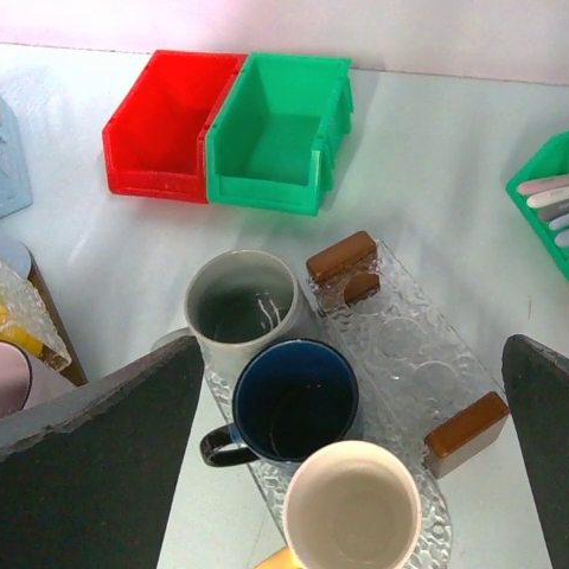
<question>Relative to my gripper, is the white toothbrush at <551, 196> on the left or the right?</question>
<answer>right</answer>
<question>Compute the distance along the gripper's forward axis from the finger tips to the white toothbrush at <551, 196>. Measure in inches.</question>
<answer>10.6 inches</answer>
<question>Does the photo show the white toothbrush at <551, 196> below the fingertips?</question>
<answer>no</answer>
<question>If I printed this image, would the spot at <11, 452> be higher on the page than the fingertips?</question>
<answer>no</answer>
